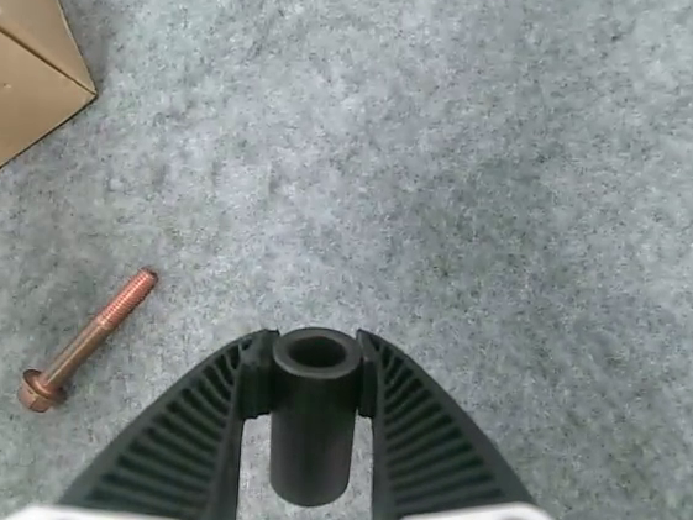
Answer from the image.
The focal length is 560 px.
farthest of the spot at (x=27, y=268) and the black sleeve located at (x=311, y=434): the spot at (x=27, y=268)
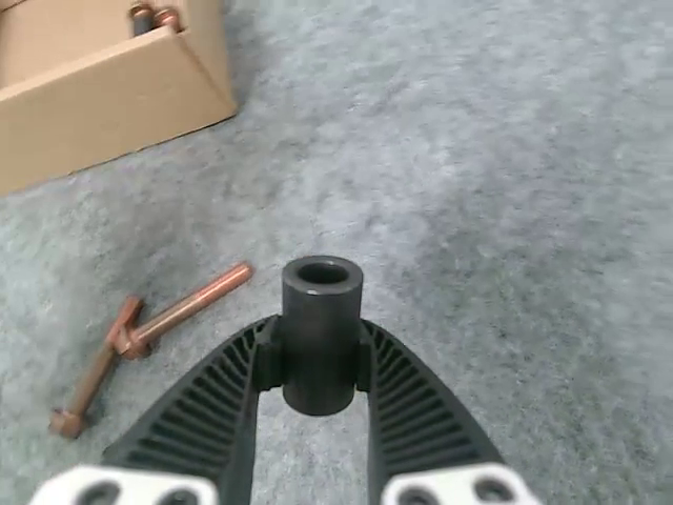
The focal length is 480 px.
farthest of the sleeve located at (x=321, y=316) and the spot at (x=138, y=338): the spot at (x=138, y=338)
